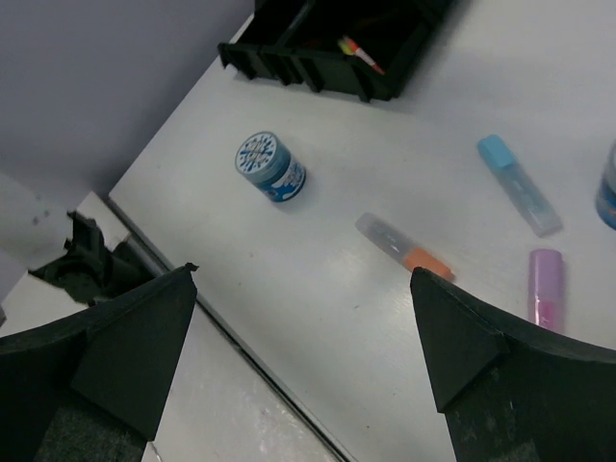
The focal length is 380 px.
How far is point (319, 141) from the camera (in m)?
0.519
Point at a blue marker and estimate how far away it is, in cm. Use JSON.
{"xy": [525, 194], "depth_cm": 34.9}
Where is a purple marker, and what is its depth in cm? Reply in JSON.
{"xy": [546, 278], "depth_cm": 30.7}
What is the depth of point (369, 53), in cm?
54.3
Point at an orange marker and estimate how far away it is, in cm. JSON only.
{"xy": [379, 231], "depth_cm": 41.4}
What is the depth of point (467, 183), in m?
0.393
